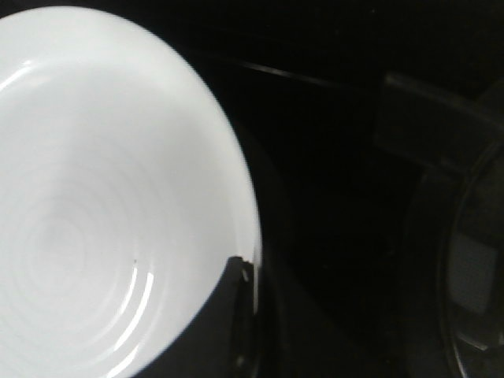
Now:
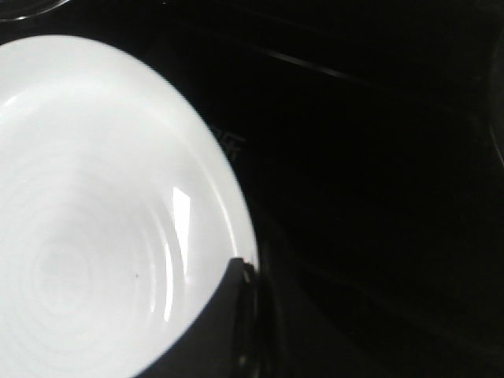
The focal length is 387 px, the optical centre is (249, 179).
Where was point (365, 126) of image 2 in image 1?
hidden
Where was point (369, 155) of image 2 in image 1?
hidden
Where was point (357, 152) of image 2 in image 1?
hidden
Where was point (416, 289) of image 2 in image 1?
out of view
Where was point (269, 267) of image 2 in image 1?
on the gripper
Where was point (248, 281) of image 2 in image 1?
on the gripper
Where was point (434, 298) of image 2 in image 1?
out of view
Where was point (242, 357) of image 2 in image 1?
on the gripper
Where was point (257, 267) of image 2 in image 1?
on the gripper
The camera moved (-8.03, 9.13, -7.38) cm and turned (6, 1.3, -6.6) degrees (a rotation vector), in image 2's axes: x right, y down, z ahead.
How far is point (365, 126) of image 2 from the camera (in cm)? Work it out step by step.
Match in image 1: hidden, so can't triangulate
Depth ≈ 21.0 cm
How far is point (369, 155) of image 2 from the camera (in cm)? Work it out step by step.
Match in image 1: hidden, so can't triangulate
Depth ≈ 20.7 cm
